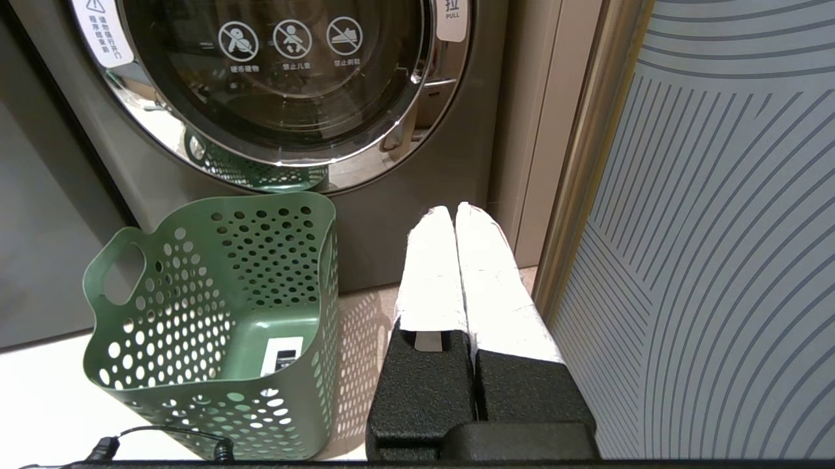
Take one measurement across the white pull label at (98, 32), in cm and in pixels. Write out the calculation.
Actual size: about 5.0 cm
Edges: (84, 37), (120, 25)
Apparent size = sqrt((120 - 84)^2 + (37 - 25)^2) = 38 px
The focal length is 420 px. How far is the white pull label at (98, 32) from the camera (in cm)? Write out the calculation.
Distance = focal length * actual size / apparent size = 420 * 5.0 / 38 = 55.3 cm
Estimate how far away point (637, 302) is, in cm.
37.9
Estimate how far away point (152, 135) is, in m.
0.635
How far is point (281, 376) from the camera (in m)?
0.483
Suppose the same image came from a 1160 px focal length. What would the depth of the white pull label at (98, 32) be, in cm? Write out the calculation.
Distance = focal length * actual size / apparent size = 1160 * 5.0 / 38 = 152.6 cm
